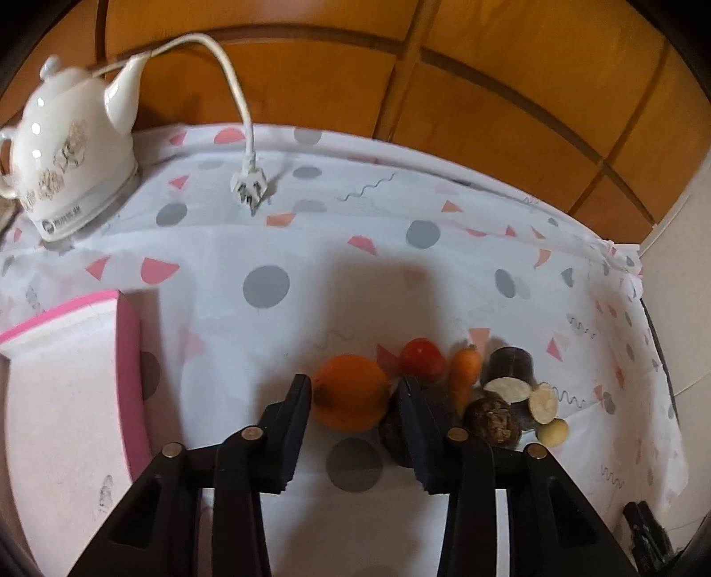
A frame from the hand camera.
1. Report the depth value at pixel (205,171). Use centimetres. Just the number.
22.7
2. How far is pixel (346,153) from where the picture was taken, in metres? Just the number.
0.271
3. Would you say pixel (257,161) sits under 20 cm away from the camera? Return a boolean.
false
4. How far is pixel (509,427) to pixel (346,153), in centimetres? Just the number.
29.9
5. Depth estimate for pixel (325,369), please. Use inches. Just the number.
4.8
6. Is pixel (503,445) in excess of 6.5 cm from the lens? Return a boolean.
true
